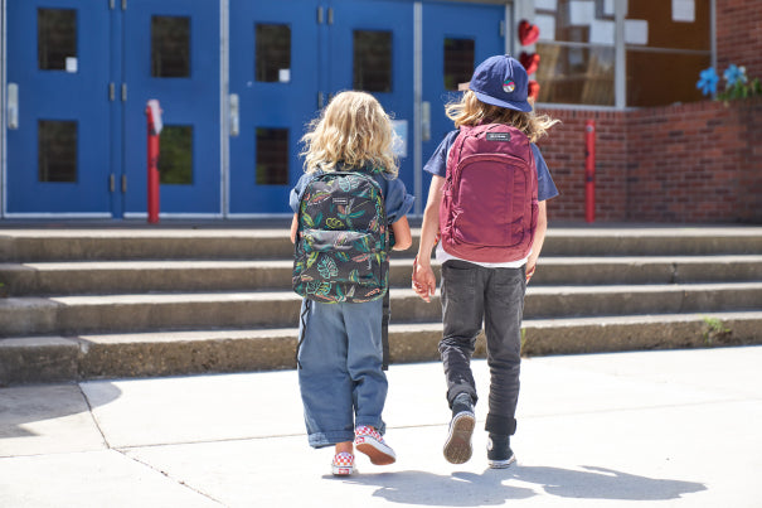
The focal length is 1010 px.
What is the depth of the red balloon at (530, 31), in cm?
1130.5
